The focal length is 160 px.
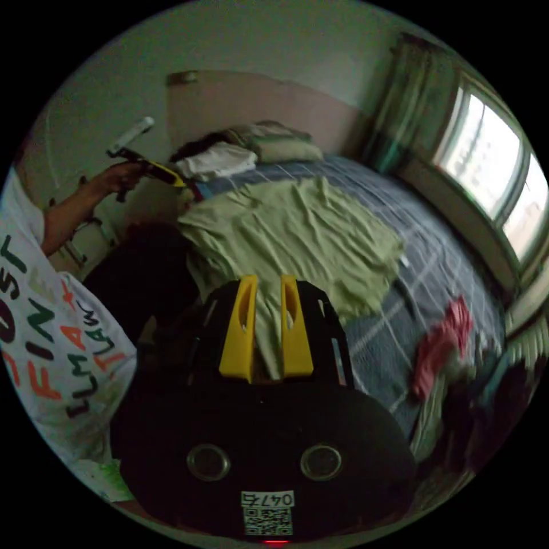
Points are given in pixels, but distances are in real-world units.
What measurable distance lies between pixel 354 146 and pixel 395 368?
2531 millimetres

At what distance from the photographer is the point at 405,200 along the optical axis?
1184mm

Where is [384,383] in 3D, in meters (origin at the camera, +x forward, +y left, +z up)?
(0.332, -0.303, -0.293)

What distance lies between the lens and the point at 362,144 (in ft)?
5.280

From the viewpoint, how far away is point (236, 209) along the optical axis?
51.0 centimetres

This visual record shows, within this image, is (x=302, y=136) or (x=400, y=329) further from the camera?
(x=302, y=136)

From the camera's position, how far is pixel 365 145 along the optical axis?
1582 millimetres

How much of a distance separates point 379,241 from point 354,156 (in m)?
1.999

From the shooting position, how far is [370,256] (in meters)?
0.577

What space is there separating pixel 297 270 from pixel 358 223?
0.457m

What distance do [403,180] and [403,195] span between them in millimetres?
732

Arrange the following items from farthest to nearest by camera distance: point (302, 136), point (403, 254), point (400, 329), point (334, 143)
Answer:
point (334, 143) > point (302, 136) > point (403, 254) > point (400, 329)

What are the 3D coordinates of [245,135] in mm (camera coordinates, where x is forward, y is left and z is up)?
(843, 209, 976)

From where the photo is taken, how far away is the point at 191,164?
0.677 meters

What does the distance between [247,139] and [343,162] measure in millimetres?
1145

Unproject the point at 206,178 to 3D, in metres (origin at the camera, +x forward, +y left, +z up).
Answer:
(0.667, 0.343, 0.494)

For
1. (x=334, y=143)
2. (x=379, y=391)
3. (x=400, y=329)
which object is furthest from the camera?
(x=334, y=143)

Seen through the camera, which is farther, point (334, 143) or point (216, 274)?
point (334, 143)

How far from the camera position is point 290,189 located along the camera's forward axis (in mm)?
667

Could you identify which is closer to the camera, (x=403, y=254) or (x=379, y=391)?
(x=379, y=391)

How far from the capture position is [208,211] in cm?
46.8

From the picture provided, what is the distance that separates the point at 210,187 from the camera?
648 millimetres

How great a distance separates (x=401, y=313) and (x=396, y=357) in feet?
0.544
